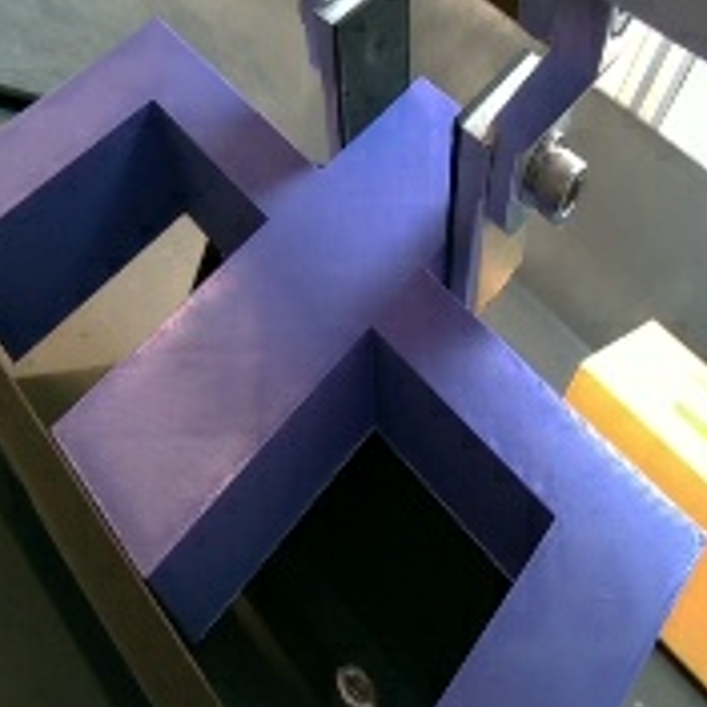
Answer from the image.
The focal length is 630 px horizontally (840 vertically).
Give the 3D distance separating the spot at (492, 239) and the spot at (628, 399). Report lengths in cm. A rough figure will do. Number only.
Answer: 9
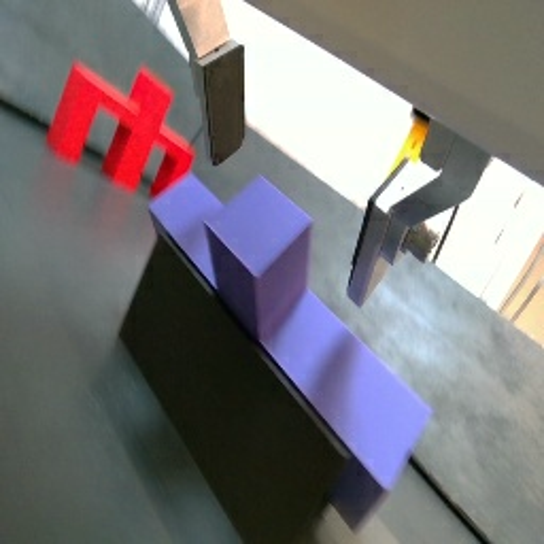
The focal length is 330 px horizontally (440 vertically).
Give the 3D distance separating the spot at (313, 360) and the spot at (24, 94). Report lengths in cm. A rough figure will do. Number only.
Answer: 37
